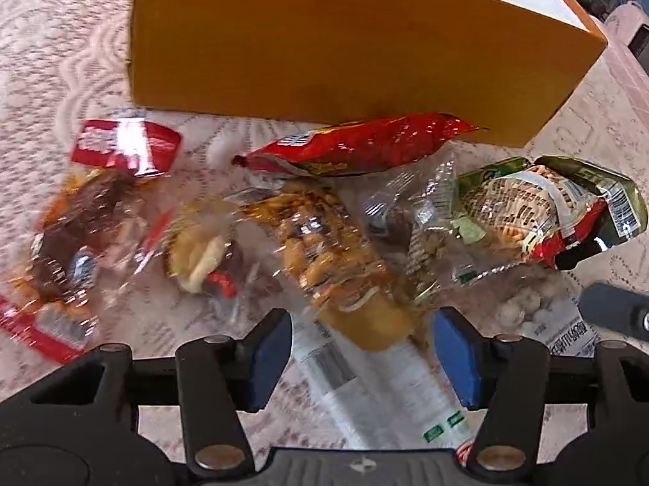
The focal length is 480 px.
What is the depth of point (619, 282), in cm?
32.3
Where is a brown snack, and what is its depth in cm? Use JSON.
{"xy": [73, 236], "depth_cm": 19.0}
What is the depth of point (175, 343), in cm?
19.7
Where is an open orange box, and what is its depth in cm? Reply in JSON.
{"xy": [348, 60], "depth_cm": 26.1}
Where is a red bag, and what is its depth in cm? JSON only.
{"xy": [358, 153], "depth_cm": 22.1}
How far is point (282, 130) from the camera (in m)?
0.291
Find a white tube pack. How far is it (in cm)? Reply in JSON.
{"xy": [383, 402], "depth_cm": 20.3}
